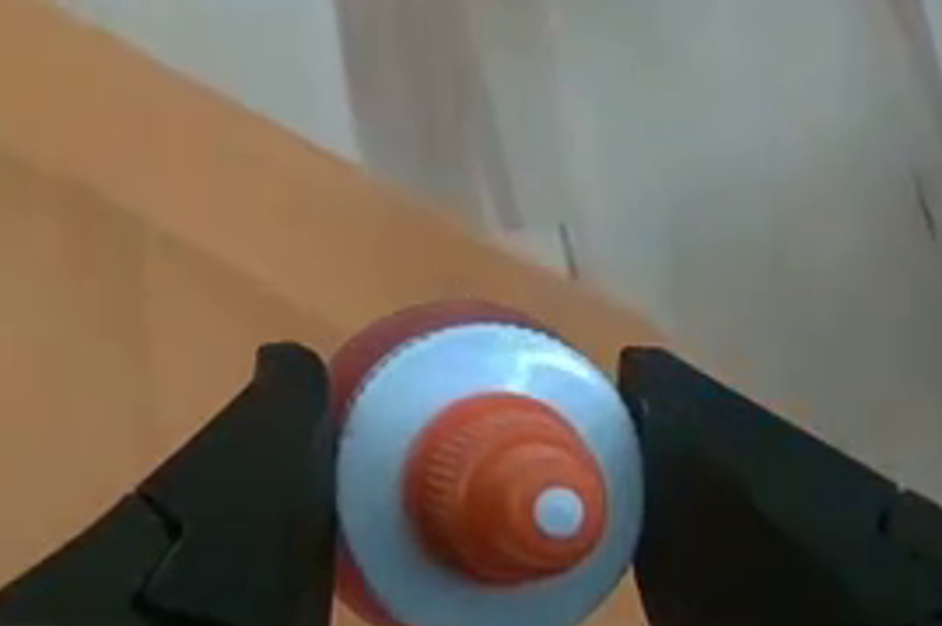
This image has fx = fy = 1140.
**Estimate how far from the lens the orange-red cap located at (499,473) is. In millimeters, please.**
85 millimeters

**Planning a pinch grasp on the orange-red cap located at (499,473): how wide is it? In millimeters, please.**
15 millimeters

